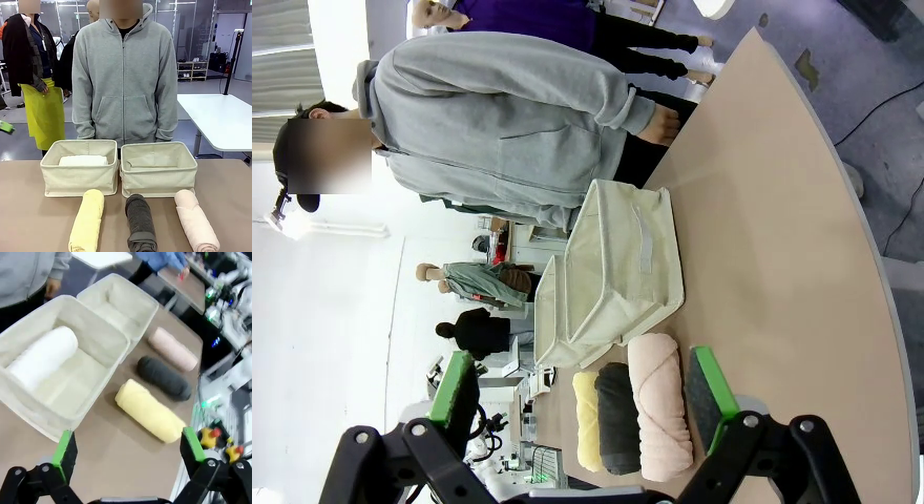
What's the camera depth reading for point <401, 269>?

~461.0 centimetres.

How far does the camera sit from the baskets at <614, 268>?

~54.2 centimetres.

distance from camera to point <406, 110>?

~60.8 centimetres.

Given point <419, 132> and point <694, 282>, return the one closer to the camera.

Point <694, 282>.

i need the depth for point <413, 432>

~8.6 centimetres.

camera distance: point <345, 305> less than point <800, 310>?

No.

Give an estimate of the distance between point <345, 305> and the baskets at <614, 268>.

~469.4 centimetres.

